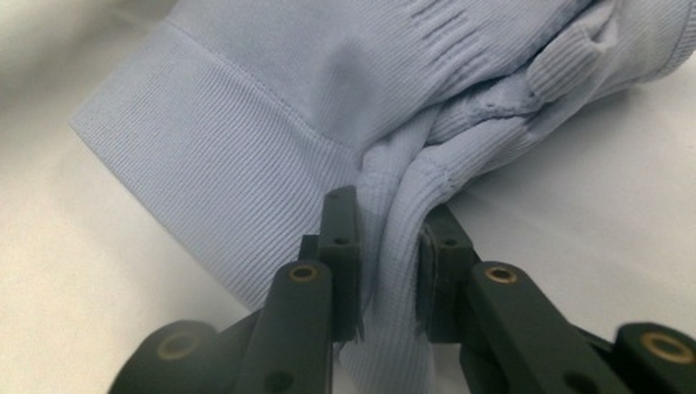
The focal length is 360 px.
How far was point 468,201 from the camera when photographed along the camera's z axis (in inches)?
4.38

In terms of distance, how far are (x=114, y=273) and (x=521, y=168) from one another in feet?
0.483

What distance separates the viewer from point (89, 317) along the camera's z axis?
126mm

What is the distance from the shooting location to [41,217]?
0.480 feet

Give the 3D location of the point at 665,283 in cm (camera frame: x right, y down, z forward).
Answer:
(8.5, 2.3, 9.5)

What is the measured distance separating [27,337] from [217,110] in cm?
11.1

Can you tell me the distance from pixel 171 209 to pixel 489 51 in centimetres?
8.9

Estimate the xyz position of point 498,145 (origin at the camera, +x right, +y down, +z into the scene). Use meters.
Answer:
(0.034, -0.012, 0.081)

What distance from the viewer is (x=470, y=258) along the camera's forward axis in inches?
2.74

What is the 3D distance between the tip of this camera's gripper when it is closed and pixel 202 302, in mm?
65

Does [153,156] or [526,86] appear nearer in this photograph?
[526,86]

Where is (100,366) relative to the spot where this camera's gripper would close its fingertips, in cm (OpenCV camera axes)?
(-9.1, 5.0, 0.6)

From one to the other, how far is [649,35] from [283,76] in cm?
8.9

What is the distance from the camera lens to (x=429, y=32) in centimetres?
8.3

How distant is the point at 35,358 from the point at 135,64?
108 millimetres

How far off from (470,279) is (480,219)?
0.161 feet

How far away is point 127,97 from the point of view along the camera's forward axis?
0.367 ft

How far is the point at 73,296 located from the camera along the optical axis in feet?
0.426

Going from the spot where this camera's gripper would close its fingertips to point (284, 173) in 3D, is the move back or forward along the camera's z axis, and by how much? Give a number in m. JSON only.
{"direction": "back", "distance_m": 0.017}

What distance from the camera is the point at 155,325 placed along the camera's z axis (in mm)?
120

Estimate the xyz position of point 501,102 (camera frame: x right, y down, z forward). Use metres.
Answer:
(0.035, -0.021, 0.081)

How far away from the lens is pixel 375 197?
3.34 inches

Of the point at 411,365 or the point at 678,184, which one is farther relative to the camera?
the point at 678,184

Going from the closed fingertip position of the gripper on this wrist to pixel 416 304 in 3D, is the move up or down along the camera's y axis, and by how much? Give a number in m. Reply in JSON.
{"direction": "down", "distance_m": 0.018}
